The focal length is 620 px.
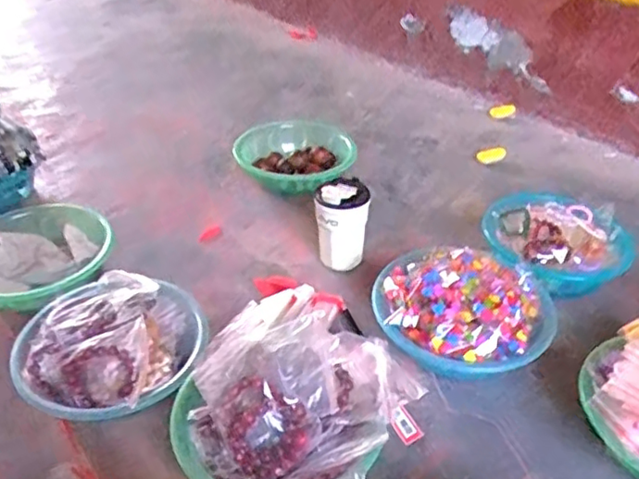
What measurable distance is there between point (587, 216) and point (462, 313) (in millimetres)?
384

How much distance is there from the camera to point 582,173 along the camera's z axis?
1296mm

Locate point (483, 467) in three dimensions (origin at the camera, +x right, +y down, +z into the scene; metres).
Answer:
(0.193, 0.268, 0.727)

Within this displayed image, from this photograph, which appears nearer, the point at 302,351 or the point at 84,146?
the point at 302,351

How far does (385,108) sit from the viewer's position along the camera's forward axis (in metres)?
1.557

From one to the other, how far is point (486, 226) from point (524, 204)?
0.069 m

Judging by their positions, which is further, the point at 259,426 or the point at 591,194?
the point at 591,194

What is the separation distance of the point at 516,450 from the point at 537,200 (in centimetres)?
45.3

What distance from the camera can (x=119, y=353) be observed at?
763 mm

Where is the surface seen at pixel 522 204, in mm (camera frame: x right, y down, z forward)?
(331, -57, 1009)

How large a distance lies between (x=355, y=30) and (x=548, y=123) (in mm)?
717

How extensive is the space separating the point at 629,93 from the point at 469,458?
940 mm

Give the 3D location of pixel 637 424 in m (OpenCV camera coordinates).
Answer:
(0.346, 0.202, 0.674)

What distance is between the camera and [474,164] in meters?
1.290

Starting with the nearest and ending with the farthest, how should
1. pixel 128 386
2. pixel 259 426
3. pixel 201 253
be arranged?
pixel 259 426 → pixel 128 386 → pixel 201 253

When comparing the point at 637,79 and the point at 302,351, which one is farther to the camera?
the point at 637,79

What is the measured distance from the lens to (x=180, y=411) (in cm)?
71.6

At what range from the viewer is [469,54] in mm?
1543

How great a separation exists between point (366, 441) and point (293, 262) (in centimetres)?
43.4

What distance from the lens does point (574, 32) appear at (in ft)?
4.372

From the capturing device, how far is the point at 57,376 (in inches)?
30.13

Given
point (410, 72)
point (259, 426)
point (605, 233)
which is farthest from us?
point (410, 72)

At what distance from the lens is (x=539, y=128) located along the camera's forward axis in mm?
1460
